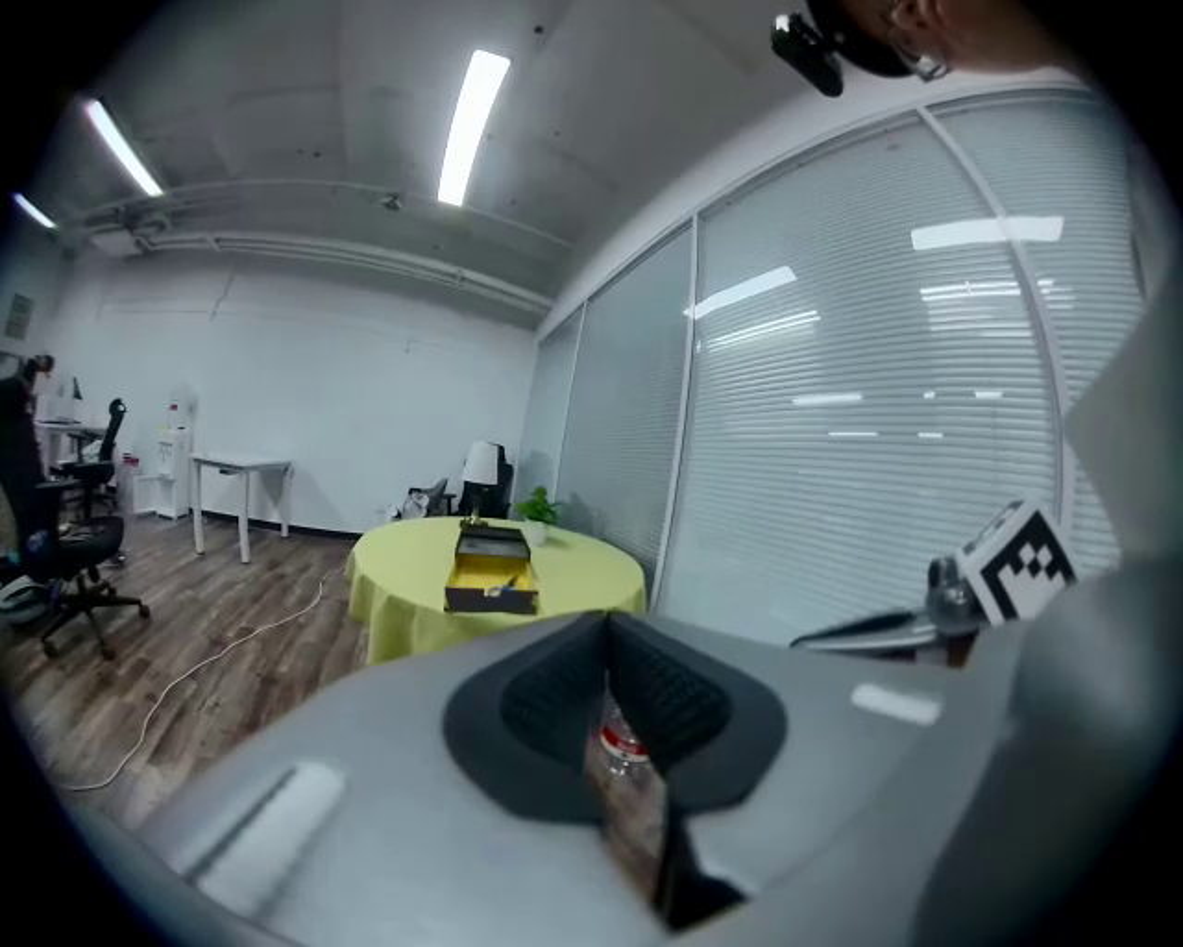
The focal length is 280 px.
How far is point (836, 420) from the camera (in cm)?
58.6
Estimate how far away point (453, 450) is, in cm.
279.7
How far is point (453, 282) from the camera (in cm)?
226.0
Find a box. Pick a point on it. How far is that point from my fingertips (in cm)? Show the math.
Where the fingertips would meet: pixel (614, 600), depth ≈ 11.0 cm
Box: pixel (490, 578), depth ≈ 68.0 cm
Forward = object depth − fingertip depth = 68.0 − 11.0 = 57.0 cm
Right of the fingertips ≈ -28.2 cm
Down from the fingertips ≈ 22.4 cm
Distance = √(forward² + right² + down²) = √(57.0² + (-28.2)² + 22.4²) = 67.4 cm
